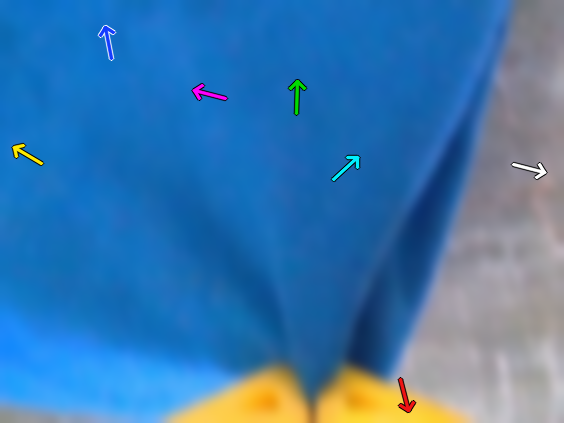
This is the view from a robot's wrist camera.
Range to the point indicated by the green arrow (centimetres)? Approximately 18.0 centimetres
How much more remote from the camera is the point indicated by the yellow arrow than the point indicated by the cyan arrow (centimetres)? Approximately 4.7 centimetres
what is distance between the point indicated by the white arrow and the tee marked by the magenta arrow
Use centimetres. Approximately 10.2 centimetres
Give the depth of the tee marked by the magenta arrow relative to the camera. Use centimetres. Approximately 19.3 centimetres
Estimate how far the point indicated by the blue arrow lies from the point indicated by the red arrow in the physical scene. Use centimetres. Approximately 17.2 centimetres
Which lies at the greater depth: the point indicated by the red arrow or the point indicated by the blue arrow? The point indicated by the blue arrow
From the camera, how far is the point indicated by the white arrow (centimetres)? Approximately 17.7 centimetres
